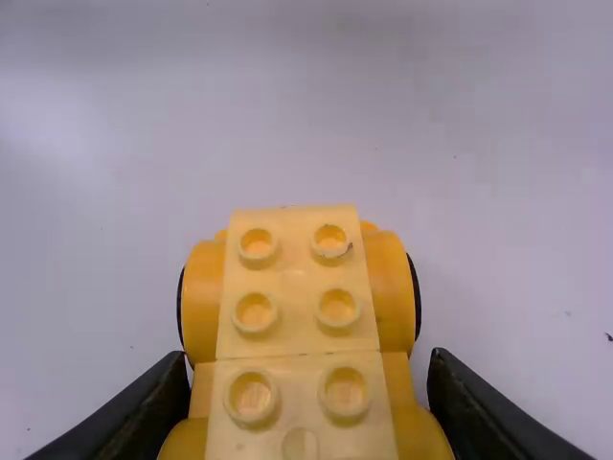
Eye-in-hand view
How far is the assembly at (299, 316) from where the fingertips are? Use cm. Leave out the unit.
3.0

